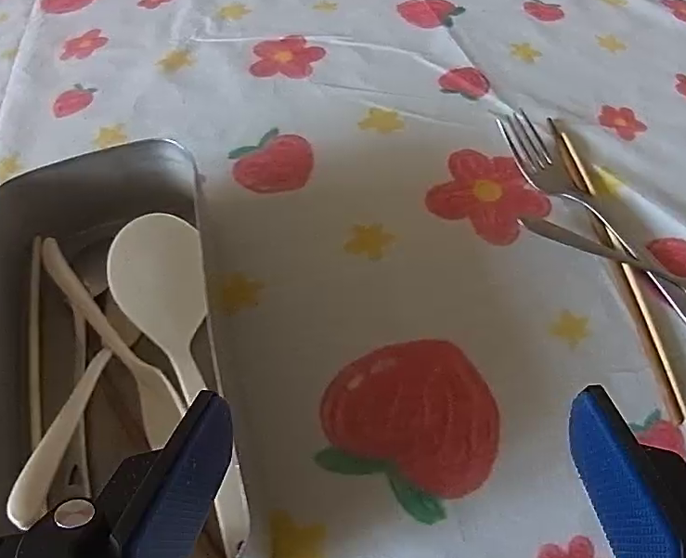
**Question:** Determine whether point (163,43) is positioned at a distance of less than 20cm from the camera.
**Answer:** no

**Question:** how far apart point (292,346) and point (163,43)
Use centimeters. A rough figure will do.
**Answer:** 29cm

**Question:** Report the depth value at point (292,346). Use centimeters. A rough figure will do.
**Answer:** 27cm

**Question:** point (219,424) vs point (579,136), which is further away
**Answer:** point (579,136)

